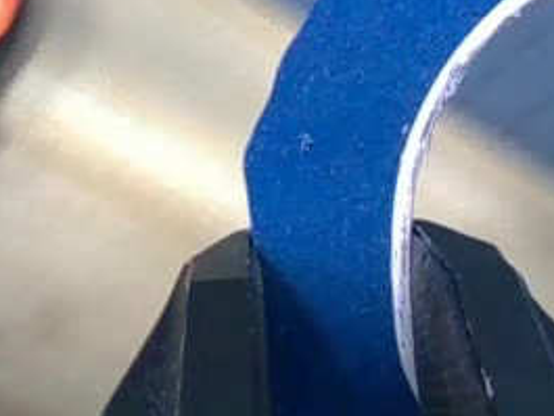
Which is farther out, point (235, 57) or point (103, 214)?
point (235, 57)
Point (153, 124) — depth?
Roughly 29.9 centimeters.
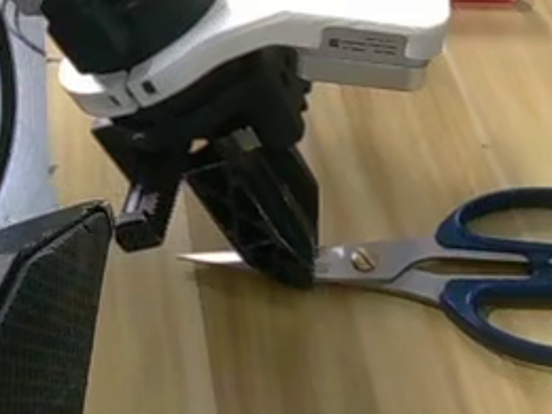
The scissors at pixel (485, 272) — depth?
Roughly 33.4 centimeters.
